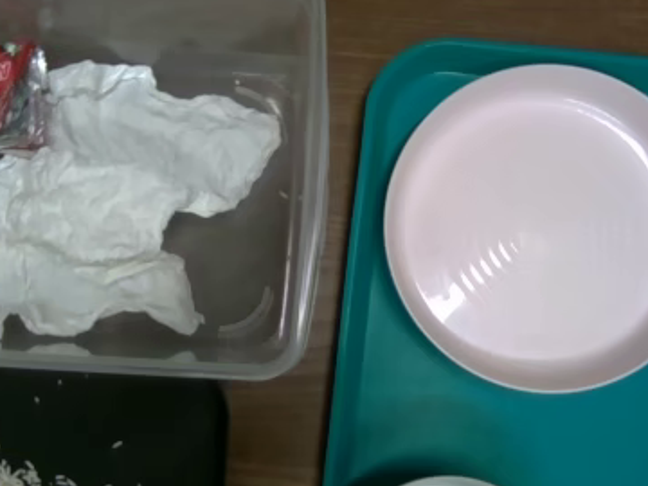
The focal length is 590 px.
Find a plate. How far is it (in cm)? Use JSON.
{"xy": [551, 200], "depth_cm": 34.7}
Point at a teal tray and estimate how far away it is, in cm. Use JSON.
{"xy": [627, 443], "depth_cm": 34.6}
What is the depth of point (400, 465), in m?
0.347
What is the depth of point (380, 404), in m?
0.348
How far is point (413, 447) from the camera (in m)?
0.347
